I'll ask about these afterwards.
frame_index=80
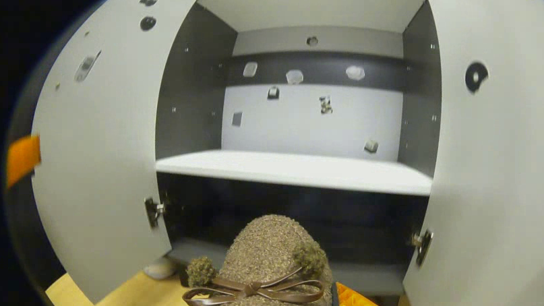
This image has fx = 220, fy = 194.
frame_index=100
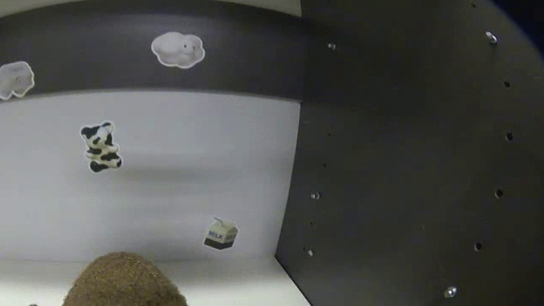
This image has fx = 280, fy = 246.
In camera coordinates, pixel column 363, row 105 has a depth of 21.1 centimeters.
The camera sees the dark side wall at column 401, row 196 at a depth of 17.0 centimeters.
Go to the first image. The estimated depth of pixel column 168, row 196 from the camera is 42.3 centimeters.
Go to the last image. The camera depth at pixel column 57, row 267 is 21.0 centimeters.
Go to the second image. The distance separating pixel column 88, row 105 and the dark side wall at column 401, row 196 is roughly 27.8 centimeters.
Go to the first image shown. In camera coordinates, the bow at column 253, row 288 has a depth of 9.3 centimeters.
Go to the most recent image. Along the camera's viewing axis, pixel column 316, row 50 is 27.0 centimeters out.
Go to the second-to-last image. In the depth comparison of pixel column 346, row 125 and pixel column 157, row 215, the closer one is pixel column 157, row 215.
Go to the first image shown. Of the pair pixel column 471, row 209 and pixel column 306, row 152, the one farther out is pixel column 306, row 152.
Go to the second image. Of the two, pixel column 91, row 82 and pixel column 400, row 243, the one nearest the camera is pixel column 400, row 243.
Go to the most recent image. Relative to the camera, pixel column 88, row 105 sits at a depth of 21.7 centimeters.
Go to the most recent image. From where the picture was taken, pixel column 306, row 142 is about 29.4 centimeters away.
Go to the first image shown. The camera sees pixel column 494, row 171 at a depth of 10.9 centimeters.
